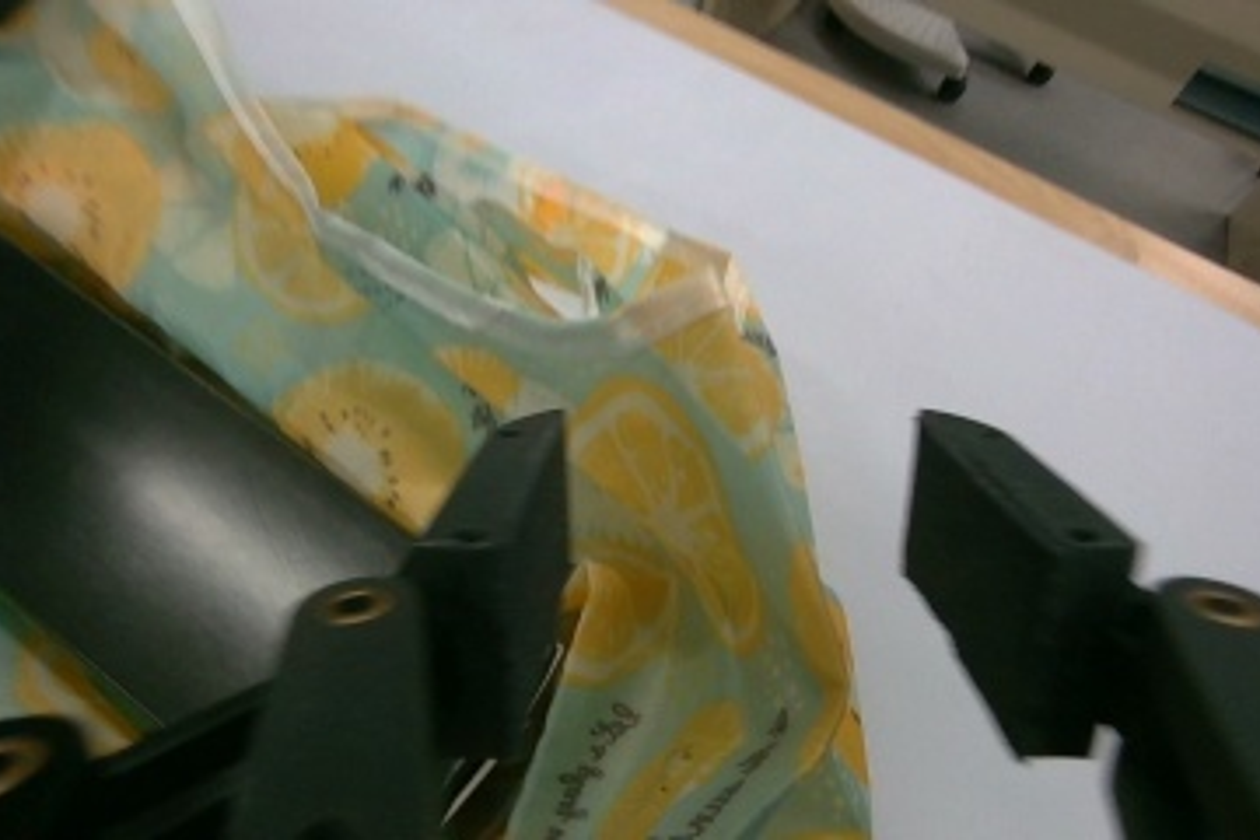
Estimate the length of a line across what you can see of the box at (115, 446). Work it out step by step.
Physical size ≈ 5.0 cm
Opposite edges: (5, 588), (180, 365)
Size in pixels = √((180 - 5)² + (588 - 365)²) = 283 px
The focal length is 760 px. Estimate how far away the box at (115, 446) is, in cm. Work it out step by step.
Distance from the camera = focal length · physical size / size in pixels = 760 · 5.0 / 283 = 13.4 cm
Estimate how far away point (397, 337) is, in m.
0.167
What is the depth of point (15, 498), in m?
0.132
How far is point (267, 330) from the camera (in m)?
0.170
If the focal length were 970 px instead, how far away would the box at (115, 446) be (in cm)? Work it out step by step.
Distance from the camera = focal length · physical size / size in pixels = 970 · 5.0 / 283 = 17.1 cm
